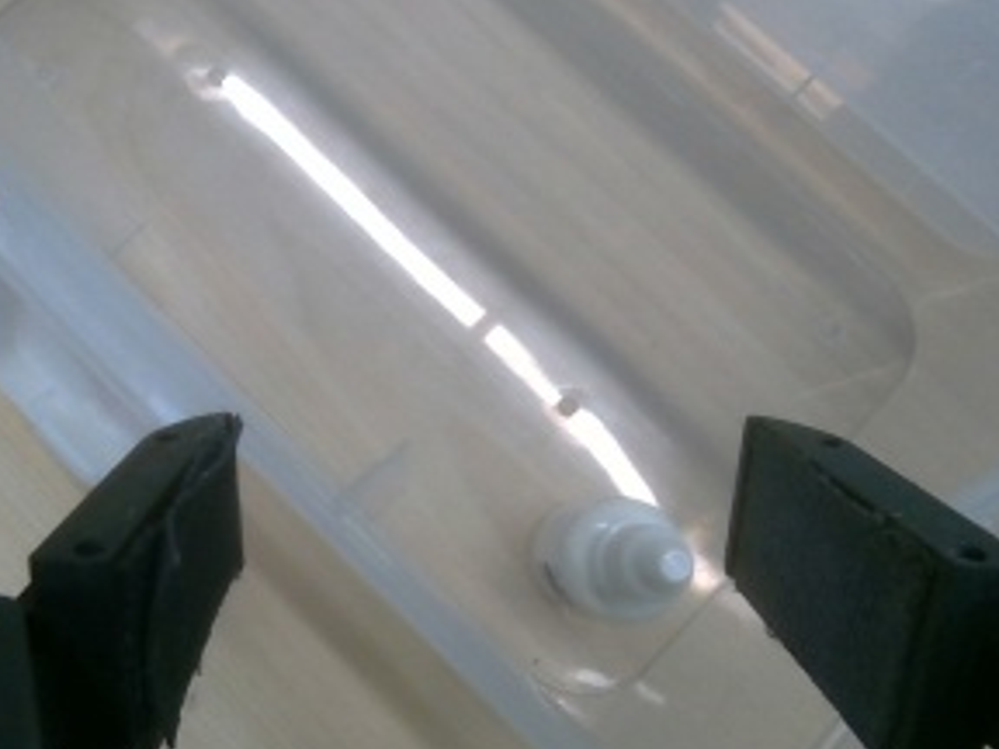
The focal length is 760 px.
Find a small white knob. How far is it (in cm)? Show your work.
Position in the image: (612, 563)
Opposite edges: (559, 594), (668, 521)
Apparent size = √((668 - 559)² + (594 - 521)²) = 131 px
True size ≈ 4.1 cm
Depth = focal length × true size / apparent size = 760 × 4.1 / 131 = 23.8 cm
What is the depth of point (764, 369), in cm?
24.4
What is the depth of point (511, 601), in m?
0.233
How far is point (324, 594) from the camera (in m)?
0.233
